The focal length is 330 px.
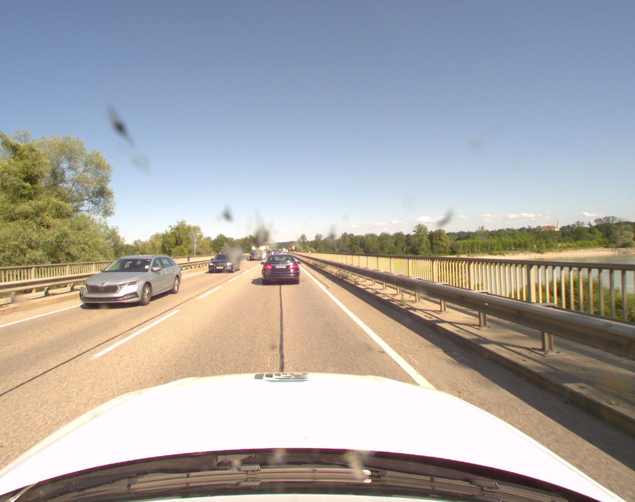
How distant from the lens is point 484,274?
7.77 meters

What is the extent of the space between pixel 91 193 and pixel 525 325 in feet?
124

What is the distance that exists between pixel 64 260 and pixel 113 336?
22937 millimetres

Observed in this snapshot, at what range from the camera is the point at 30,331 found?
625 centimetres

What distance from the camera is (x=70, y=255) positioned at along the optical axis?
912 inches

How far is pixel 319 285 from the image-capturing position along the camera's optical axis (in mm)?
14953

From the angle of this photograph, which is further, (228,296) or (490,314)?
(228,296)

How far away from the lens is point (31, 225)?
19.3 m

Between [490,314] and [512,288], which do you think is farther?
[512,288]

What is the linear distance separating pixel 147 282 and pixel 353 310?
5.94 m

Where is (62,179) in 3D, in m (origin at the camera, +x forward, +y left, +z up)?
(29.50, 25.18, 7.00)

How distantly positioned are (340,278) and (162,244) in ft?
97.8

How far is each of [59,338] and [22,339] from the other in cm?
62

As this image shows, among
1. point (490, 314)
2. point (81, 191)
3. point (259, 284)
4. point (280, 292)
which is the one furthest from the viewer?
point (81, 191)

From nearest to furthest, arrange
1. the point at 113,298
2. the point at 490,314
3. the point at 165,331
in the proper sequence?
the point at 490,314
the point at 165,331
the point at 113,298

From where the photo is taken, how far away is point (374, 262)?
16.4m

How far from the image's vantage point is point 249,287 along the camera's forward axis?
14023mm

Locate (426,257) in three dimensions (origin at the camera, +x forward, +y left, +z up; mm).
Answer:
(10477, -3236, -196)

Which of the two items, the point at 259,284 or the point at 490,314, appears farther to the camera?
the point at 259,284

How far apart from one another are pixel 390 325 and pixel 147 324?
5192 millimetres

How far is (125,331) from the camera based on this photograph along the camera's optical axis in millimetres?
6294

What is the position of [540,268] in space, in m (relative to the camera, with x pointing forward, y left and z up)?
(6.18, -3.75, -0.29)

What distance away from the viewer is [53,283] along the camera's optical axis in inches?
388
